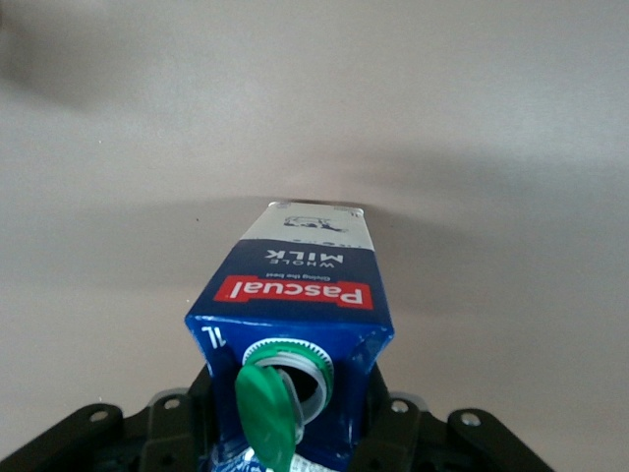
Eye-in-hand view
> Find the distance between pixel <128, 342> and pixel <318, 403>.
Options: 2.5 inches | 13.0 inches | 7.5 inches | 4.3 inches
13.0 inches
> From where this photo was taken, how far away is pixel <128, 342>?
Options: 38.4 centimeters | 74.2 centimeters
38.4 centimeters
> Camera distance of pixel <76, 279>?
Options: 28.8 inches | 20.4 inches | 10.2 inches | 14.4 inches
14.4 inches
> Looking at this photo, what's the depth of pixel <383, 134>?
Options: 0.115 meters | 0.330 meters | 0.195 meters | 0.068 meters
0.330 meters
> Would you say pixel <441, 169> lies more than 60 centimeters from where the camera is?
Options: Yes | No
No
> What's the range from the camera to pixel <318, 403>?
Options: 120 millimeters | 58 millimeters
120 millimeters
